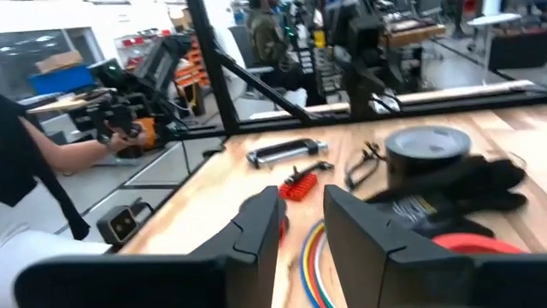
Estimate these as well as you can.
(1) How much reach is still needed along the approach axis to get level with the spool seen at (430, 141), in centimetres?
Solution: Around 30.1 centimetres forward.
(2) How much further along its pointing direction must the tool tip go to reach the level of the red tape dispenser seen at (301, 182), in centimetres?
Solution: Estimated 32.3 centimetres.
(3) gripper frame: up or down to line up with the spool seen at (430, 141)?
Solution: In the gripper's own frame, the vertical direction toward the spool seen at (430, 141) is down.
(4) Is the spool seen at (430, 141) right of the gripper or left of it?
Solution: Easy: right.
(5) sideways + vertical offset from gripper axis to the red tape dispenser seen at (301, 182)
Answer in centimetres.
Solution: Move the gripper 3.7 centimetres right and 15.7 centimetres down.
